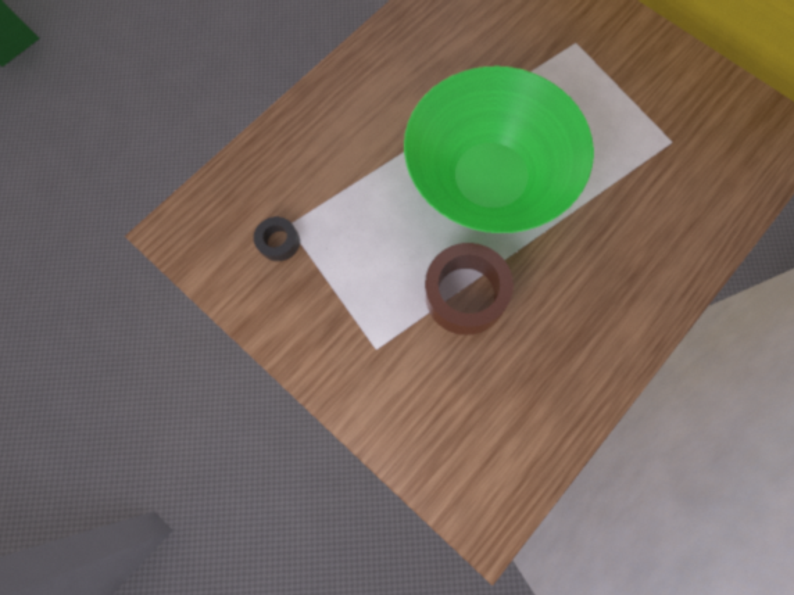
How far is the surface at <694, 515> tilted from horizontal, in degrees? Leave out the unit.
90
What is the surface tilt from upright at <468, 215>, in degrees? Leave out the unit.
47
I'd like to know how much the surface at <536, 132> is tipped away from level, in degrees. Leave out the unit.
43
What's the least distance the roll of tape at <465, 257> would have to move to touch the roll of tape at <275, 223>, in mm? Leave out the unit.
183
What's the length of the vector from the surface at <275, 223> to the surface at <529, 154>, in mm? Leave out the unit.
363
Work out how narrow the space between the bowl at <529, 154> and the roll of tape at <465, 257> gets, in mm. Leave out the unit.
20
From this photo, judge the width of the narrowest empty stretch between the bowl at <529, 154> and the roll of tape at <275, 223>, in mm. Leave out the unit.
169
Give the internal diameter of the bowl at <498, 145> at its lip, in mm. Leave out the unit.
236
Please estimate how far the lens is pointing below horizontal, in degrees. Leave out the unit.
72
